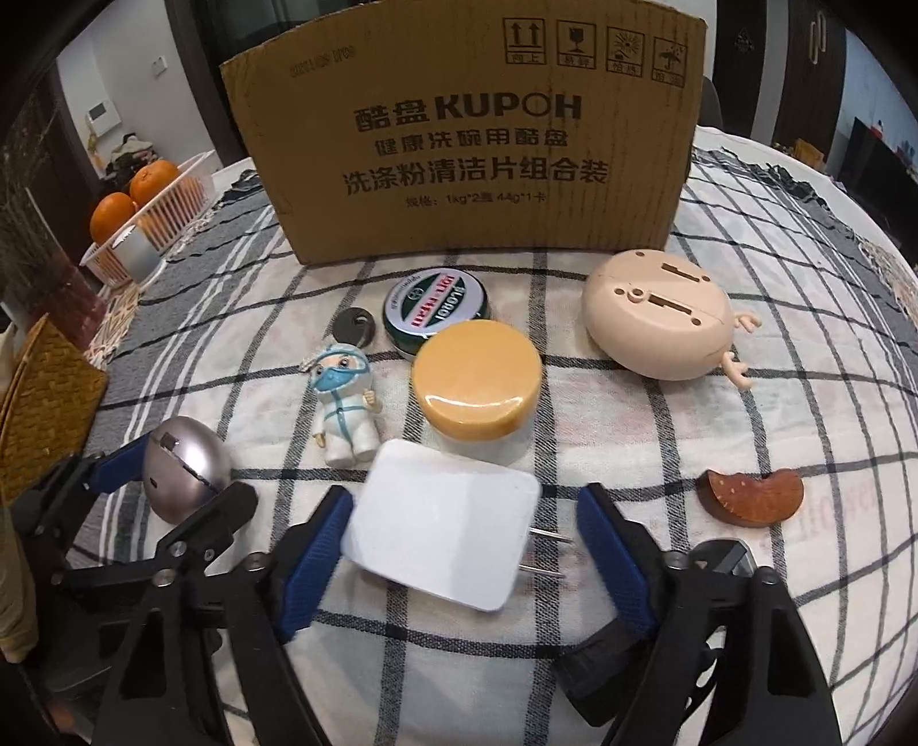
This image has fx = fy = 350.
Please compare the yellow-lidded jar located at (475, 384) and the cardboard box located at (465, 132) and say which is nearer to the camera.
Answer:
the yellow-lidded jar
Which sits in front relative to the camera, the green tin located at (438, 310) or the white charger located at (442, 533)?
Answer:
the white charger
